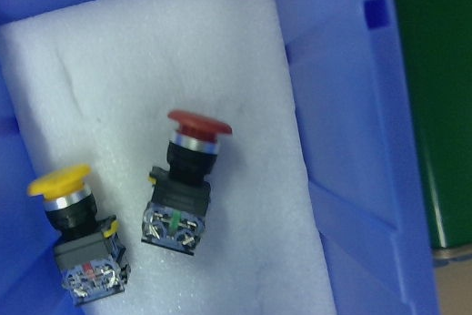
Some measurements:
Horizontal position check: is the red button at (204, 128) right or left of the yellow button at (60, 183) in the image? Right
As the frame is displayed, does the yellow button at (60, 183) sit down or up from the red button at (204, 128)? Down
